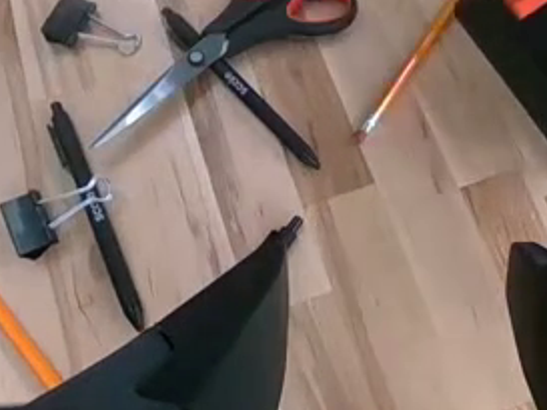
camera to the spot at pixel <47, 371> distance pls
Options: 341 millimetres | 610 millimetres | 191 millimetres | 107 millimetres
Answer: 341 millimetres
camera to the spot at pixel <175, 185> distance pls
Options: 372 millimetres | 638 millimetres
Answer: 372 millimetres
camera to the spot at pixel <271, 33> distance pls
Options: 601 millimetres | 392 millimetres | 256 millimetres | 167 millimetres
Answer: 392 millimetres
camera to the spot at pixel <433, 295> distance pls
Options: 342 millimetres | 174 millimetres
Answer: 342 millimetres
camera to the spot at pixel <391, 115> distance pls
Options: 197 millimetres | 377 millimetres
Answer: 377 millimetres
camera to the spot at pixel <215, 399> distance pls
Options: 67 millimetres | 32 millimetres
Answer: 67 millimetres
